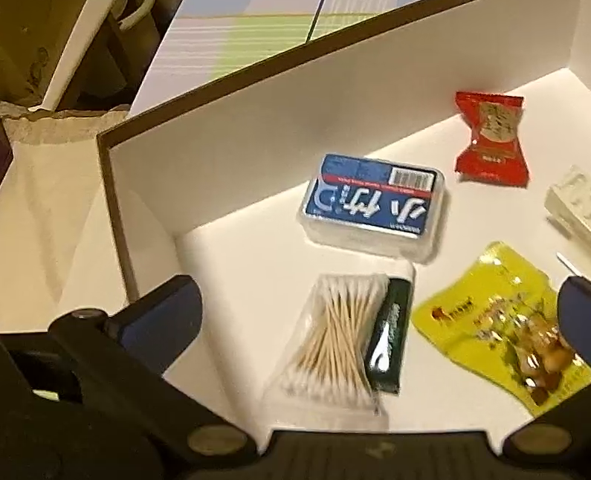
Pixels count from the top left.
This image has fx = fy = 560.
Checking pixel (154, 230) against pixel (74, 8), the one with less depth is pixel (154, 230).
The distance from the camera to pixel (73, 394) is 0.090 m.
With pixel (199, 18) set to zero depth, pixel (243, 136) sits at -0.183 m.
